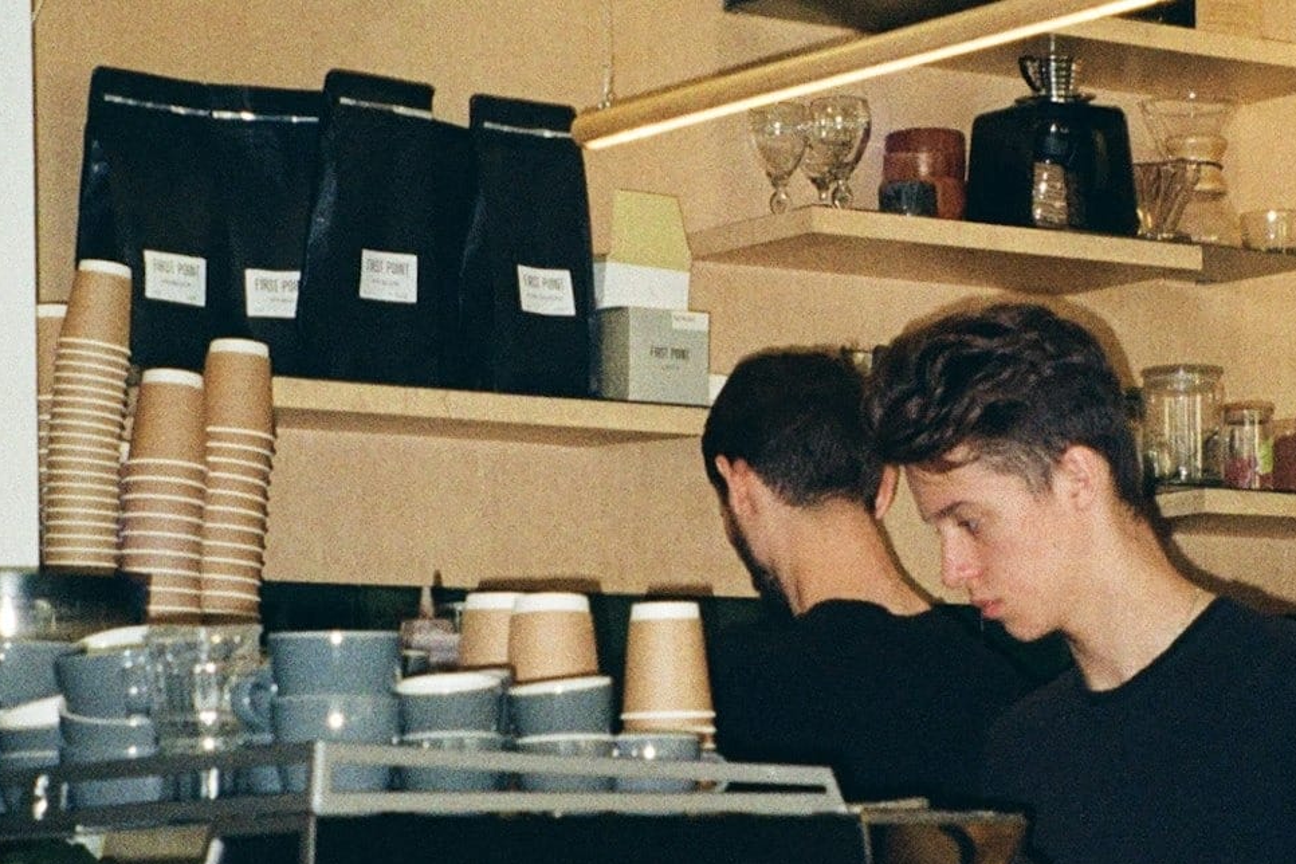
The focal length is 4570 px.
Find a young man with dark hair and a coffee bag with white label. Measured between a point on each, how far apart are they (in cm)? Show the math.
Young man with dark hair: pixel (1166, 843), depth: about 380.4 cm
Coffee bag with white label: pixel (383, 236), depth: about 467.1 cm
Gap across the image: about 100.2 cm
Depth gap = 467.1 - 380.4 = 86.7 cm
Total distance = sqrt(gap across the image^2 + depth gap^2) = sqrt(100.2^2 + 86.7^2) = 132.5 cm
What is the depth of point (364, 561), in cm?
498.1
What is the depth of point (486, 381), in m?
4.766
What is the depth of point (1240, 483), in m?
5.396
